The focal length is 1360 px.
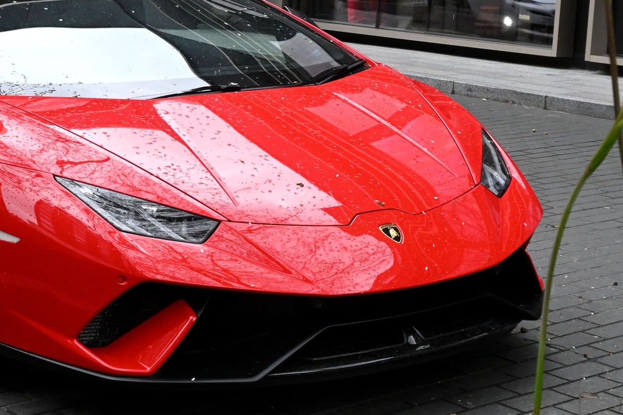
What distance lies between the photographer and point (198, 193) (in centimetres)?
438

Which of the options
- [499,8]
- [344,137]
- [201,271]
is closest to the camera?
[201,271]

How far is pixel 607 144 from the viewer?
1.66 m

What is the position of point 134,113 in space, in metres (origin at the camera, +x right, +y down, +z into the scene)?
(-0.64, -0.34, 4.86)

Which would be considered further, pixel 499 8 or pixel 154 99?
pixel 499 8

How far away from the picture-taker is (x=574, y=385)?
5.02 metres

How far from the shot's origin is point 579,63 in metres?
15.7

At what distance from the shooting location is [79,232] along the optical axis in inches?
168

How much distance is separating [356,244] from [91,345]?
2.96 feet

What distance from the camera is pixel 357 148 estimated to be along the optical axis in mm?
4916

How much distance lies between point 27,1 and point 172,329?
2059 mm

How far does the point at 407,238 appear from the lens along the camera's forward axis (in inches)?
177

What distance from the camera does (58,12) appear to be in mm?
5564

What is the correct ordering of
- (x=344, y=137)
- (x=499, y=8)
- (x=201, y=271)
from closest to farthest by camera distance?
(x=201, y=271) < (x=344, y=137) < (x=499, y=8)

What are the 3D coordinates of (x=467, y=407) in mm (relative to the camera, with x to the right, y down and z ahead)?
(531, 684, 4724)

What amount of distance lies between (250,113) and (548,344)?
1.59m

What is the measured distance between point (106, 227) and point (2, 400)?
2.78ft

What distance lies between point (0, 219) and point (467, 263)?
156 centimetres

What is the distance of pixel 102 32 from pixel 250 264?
5.64ft

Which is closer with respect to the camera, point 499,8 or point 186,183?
point 186,183

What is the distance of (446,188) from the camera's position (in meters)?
4.83

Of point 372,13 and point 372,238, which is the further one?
point 372,13

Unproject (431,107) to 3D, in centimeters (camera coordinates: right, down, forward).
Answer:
(48, -40, 551)
